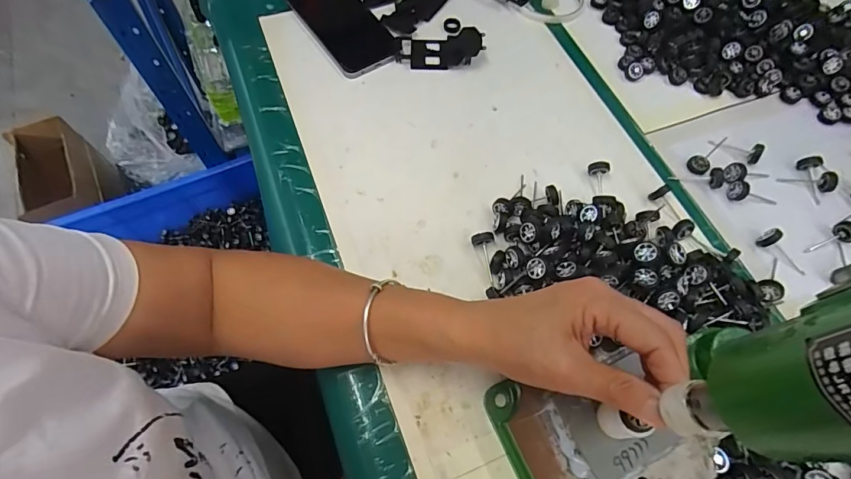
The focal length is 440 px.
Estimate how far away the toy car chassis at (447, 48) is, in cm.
49.2
